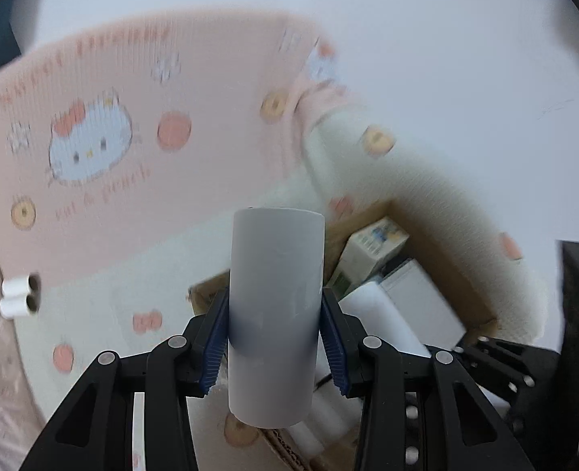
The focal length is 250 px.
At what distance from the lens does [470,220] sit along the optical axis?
28.3 cm

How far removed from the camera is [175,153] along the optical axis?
0.409 metres

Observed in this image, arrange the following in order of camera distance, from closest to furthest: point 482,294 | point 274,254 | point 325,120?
point 274,254
point 482,294
point 325,120

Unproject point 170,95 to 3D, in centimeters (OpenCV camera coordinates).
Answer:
(-20.7, -24.7, 35.1)

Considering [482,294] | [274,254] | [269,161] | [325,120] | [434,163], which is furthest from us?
[269,161]

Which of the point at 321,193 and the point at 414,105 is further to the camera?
the point at 321,193

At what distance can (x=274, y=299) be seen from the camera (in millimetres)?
96

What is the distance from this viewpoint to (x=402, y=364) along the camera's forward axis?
66 millimetres

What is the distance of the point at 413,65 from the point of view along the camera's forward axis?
36.5 cm

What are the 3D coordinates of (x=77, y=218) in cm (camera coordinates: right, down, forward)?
(-39.7, -3.0, 34.1)

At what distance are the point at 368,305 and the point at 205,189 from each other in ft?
1.224

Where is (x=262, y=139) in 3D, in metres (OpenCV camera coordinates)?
(-0.056, -0.200, 0.488)

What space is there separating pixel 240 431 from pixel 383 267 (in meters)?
0.320

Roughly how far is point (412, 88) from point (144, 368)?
528mm

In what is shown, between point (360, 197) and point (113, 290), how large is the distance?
486 mm

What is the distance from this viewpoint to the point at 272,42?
391 millimetres

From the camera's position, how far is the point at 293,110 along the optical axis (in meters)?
0.452

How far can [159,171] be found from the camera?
40.5cm

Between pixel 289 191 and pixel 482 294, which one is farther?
pixel 289 191

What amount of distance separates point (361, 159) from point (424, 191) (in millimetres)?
119

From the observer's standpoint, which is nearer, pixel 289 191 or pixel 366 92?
pixel 366 92

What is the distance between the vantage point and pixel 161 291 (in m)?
0.396

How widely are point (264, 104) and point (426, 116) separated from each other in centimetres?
31.7
